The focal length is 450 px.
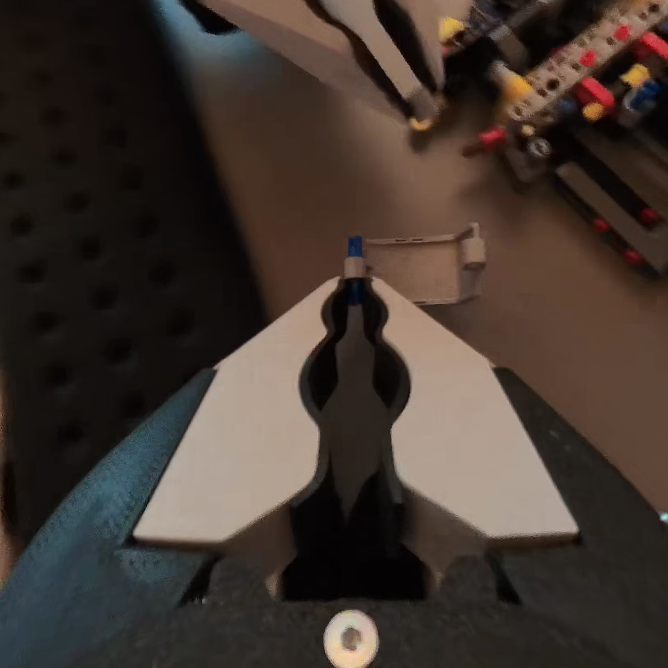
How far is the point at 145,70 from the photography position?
7.65 inches

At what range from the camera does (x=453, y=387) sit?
8.9 centimetres

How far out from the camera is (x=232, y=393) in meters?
0.090

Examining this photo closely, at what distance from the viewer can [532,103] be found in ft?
0.515

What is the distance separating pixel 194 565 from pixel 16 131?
206mm

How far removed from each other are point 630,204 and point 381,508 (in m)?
0.146

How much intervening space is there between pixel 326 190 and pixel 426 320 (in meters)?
0.102

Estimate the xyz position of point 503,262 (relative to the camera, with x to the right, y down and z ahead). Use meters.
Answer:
(0.067, -0.028, 0.172)

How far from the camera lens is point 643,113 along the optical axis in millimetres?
151

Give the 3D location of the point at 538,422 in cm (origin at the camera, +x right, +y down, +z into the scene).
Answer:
(3.8, 1.6, 8.0)

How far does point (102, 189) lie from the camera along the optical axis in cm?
18.1

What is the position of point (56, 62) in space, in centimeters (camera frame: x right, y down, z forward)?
(-11.7, -11.5, 19.8)

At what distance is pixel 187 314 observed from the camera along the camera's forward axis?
0.165 metres

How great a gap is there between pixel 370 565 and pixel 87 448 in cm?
10.4

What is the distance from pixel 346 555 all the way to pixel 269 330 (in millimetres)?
90

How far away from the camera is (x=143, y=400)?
15.9 cm

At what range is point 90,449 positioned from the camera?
15.8 cm

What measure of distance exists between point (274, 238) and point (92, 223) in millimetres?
69
